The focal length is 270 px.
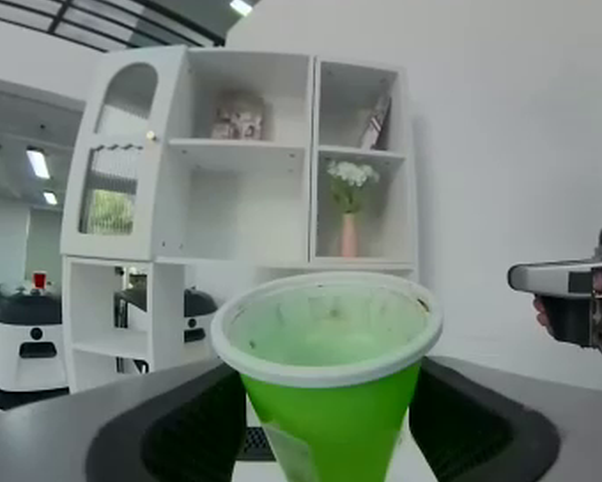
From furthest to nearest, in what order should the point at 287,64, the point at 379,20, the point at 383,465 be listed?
the point at 379,20 > the point at 287,64 > the point at 383,465

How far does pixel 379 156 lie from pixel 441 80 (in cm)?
51.8

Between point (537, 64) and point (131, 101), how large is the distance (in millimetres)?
1318

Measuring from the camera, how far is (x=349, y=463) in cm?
9.4

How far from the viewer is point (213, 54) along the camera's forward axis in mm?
713

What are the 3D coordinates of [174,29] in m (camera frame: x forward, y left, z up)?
(2.175, 1.346, 2.145)

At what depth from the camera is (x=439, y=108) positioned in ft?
2.808

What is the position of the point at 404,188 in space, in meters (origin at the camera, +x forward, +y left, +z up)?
(0.724, -0.298, 0.151)

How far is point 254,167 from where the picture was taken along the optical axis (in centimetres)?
86.4

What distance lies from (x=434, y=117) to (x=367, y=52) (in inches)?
22.58

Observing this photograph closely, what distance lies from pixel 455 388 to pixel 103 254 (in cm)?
81.3

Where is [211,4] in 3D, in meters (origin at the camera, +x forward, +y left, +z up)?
(2.564, 1.169, 2.897)

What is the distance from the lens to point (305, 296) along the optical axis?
123 mm

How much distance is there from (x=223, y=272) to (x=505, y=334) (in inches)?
63.78

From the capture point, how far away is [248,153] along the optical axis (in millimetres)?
744

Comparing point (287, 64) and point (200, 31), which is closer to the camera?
point (287, 64)

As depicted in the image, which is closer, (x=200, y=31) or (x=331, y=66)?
(x=331, y=66)

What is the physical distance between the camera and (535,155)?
61.8cm

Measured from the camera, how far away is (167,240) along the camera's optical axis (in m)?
0.747

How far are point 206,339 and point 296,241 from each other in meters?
1.001

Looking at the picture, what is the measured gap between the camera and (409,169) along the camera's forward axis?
70.5cm

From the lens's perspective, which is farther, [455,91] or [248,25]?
[248,25]

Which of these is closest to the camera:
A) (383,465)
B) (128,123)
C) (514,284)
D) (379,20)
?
(383,465)
